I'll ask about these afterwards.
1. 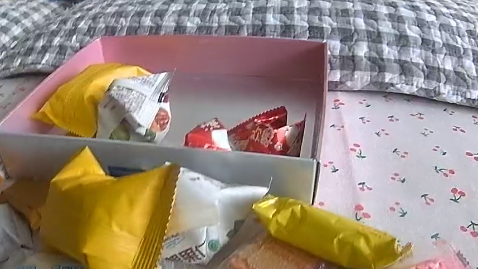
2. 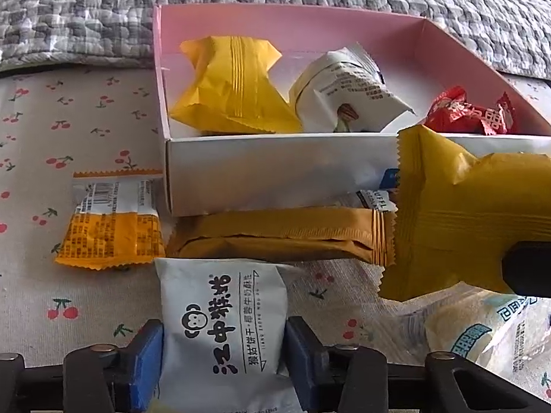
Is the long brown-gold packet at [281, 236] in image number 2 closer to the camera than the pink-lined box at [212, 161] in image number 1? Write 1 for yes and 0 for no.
1
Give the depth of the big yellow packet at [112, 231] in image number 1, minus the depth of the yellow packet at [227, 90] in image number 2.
-6.1 cm.
